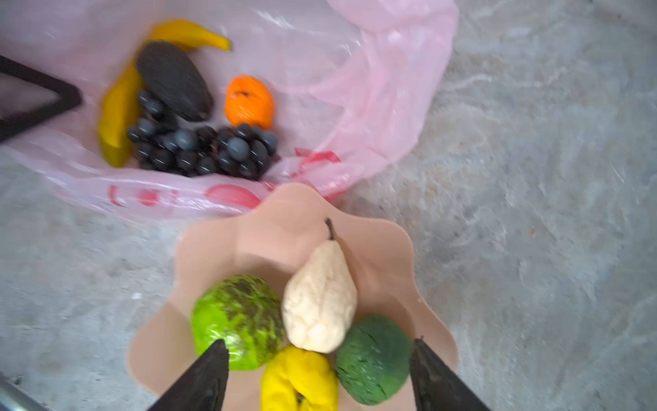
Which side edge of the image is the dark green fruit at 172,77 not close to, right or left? right
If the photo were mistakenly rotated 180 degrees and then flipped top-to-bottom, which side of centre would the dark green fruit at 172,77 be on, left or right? right
